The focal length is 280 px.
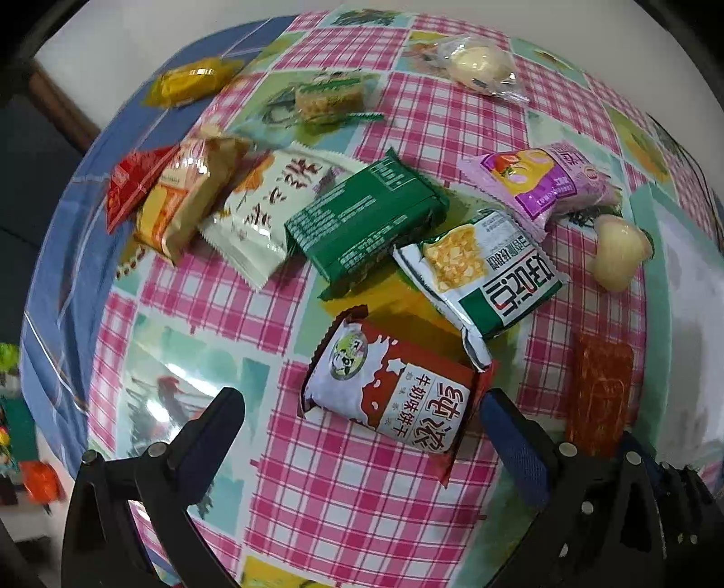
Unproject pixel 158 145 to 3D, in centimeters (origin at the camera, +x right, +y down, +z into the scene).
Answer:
(-20.5, -16.8, 18.9)

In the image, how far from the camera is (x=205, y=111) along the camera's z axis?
0.625 feet

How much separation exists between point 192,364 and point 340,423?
9.2cm

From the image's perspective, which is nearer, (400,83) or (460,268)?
(460,268)

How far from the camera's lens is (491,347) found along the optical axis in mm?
132

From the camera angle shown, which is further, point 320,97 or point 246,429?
point 320,97

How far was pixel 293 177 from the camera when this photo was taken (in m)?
0.137

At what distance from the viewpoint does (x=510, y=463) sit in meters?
0.076

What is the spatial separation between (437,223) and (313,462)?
0.137 m

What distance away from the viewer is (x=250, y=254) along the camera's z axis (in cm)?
13.9

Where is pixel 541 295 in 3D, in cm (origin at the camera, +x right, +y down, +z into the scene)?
(8.4, -0.7, 10.9)

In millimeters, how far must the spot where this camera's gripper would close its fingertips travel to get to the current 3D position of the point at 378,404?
25

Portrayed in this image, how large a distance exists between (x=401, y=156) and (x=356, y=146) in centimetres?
3.1

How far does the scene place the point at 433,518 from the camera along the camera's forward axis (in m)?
0.112

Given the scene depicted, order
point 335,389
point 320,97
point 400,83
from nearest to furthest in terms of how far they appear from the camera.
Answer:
1. point 335,389
2. point 320,97
3. point 400,83

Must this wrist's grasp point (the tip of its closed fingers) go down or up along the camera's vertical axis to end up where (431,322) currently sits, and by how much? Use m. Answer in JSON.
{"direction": "up", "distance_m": 0.029}

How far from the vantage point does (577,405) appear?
11.4 cm

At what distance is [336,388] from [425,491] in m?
0.075

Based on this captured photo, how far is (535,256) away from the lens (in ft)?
0.374

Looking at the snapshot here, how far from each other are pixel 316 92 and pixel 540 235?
175 millimetres

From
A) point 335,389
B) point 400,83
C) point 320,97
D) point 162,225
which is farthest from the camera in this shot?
point 400,83

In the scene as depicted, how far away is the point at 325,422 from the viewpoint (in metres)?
0.130

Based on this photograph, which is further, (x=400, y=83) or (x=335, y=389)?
(x=400, y=83)

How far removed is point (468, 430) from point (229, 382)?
12.8 centimetres

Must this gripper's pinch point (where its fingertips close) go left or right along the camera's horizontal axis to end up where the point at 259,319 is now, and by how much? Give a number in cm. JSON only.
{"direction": "left", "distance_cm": 5.4}

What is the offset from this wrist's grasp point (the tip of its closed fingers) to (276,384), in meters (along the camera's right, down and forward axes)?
(-0.043, 0.004, 0.005)

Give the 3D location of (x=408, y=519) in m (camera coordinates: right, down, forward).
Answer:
(0.025, 0.109, 0.113)
